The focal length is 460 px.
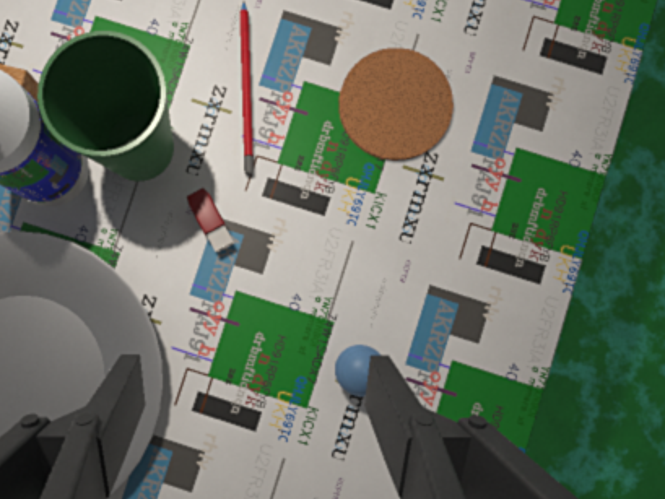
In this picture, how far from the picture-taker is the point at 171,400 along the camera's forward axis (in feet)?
1.133

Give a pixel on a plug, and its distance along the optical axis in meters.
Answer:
(210,220), 0.361 meters

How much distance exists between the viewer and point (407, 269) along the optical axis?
1.293ft

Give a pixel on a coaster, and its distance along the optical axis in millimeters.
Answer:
(395, 104), 412 millimeters

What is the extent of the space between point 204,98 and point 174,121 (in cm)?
3.2

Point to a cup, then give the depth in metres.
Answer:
[109,103], 0.351 metres

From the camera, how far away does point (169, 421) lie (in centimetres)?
34.2

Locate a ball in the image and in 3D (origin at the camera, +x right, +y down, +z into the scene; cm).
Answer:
(355, 368), at (1.5, 8.9, 33.6)

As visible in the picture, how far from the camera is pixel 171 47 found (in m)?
0.395

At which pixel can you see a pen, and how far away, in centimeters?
(246, 91), 39.0 centimeters

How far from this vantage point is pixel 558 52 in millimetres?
446

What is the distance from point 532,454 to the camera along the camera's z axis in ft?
3.490

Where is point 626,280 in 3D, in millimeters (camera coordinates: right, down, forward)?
(660, 81, 1165)

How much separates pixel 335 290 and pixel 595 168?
242 millimetres

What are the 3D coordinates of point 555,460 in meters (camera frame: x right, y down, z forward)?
(0.493, 0.482, 1.069)

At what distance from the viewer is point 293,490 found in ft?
1.145

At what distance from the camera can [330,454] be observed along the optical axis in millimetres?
358
